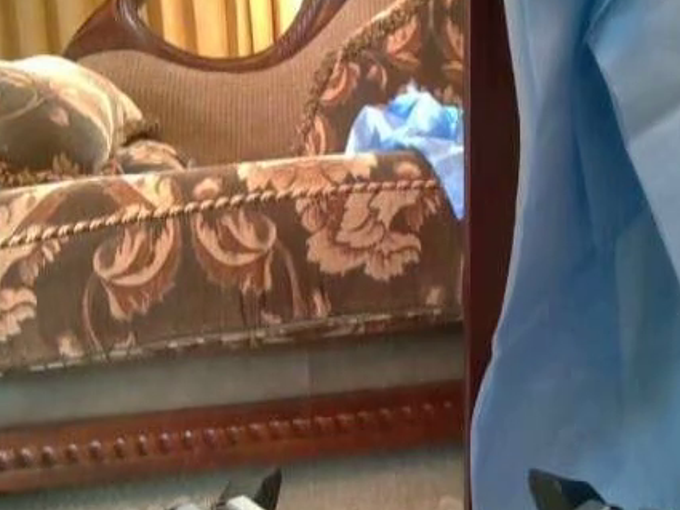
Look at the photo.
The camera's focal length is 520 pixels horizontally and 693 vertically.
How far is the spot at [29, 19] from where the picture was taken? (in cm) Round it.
236
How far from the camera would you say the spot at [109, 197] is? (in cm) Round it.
86
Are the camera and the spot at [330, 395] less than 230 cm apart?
Yep.
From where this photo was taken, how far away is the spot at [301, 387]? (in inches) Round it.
37
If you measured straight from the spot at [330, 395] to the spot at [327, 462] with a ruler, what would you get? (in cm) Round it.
17
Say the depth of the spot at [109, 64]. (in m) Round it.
1.68
